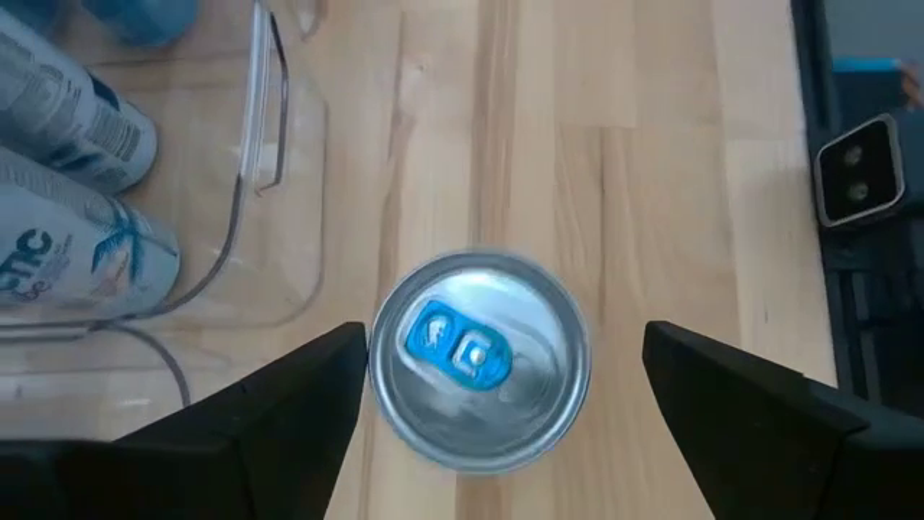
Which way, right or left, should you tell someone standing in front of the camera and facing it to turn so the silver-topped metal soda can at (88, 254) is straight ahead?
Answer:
right
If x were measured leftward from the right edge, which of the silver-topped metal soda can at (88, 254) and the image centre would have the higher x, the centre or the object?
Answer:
the object
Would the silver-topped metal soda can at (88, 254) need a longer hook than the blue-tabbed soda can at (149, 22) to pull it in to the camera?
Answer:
no
